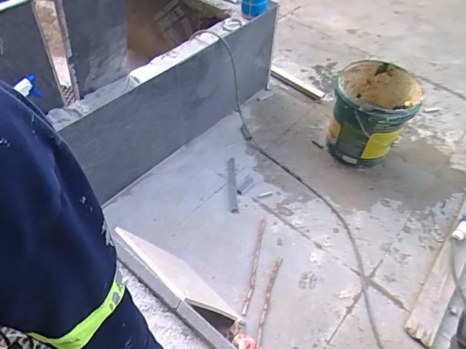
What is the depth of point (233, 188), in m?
1.400
